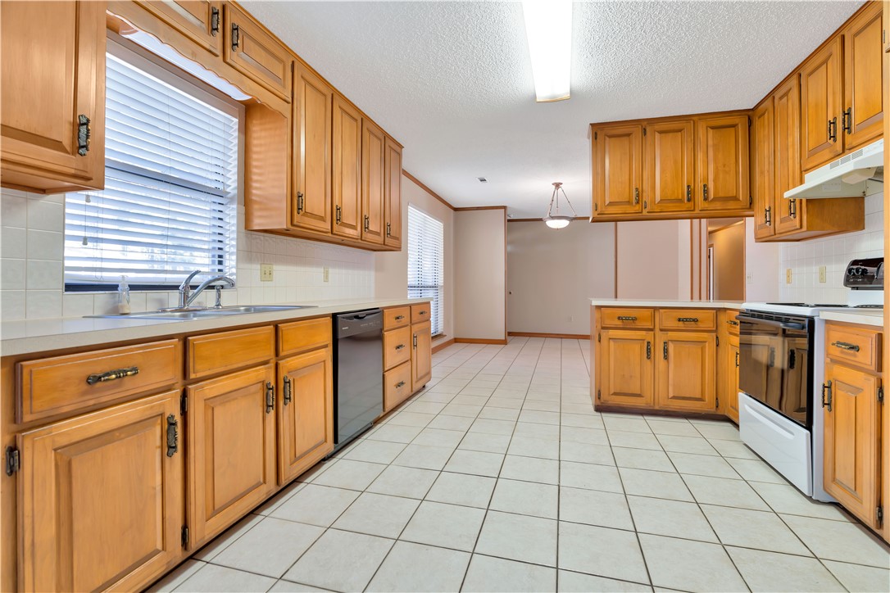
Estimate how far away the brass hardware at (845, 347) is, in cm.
160.9
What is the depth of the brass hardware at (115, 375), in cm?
111.5
